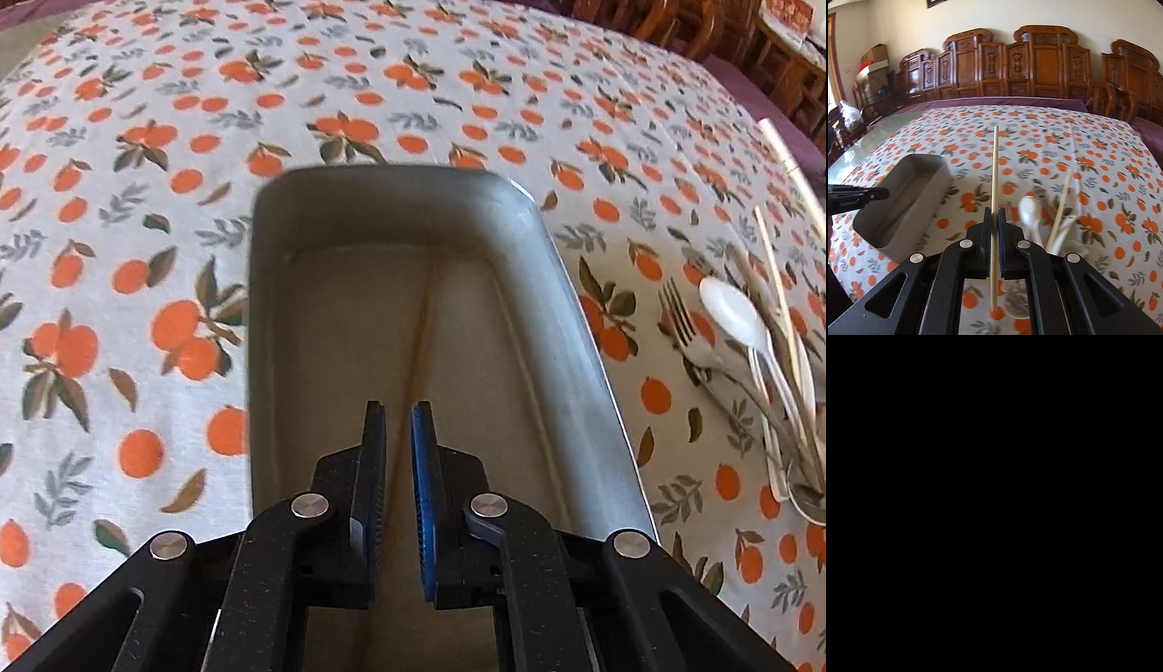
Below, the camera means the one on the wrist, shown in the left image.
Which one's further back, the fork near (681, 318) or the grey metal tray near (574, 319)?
fork
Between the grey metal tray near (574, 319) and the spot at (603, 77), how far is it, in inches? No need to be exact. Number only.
16
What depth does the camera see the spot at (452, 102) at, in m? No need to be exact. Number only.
0.32
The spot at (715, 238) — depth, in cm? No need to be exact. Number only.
30
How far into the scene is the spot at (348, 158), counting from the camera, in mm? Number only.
269
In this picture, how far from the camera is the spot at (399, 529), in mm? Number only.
167
